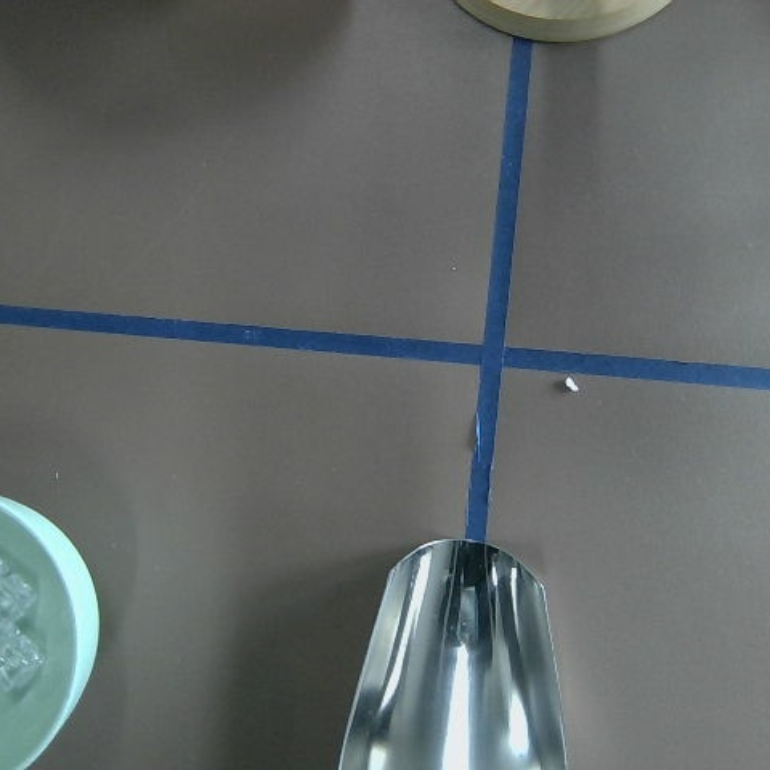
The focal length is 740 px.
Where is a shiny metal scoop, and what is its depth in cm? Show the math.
Position in the image: (457, 690)
Opposite edges: (366, 655), (552, 655)
Size in the image = 552 - 366 = 186 px
True size ≈ 8.4 cm
Distance from the camera = focal length * true size / size in the image = 740 * 8.4 / 186 = 33.4 cm
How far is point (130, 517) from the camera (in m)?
0.374
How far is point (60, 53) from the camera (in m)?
0.392
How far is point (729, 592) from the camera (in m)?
0.339
